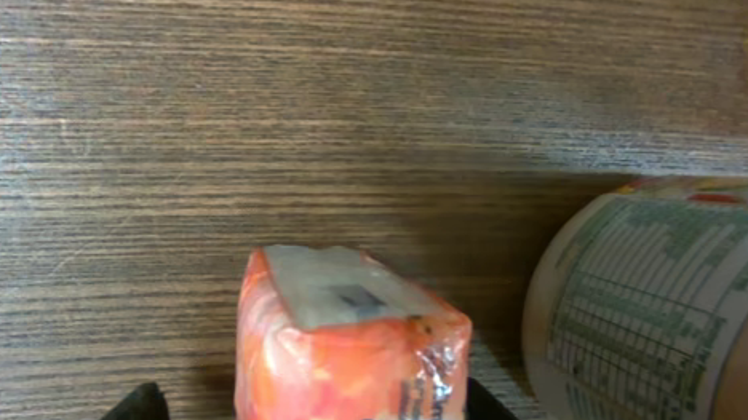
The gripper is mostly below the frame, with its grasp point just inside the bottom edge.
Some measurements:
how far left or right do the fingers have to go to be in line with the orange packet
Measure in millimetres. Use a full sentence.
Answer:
I need to move sideways to line up with the orange packet, and the move is 6 millimetres to the right.
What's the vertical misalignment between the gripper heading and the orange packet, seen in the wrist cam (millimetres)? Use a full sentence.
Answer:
From the hand camera's perspective, the orange packet is offset from the gripper centerline by 32 millimetres up.
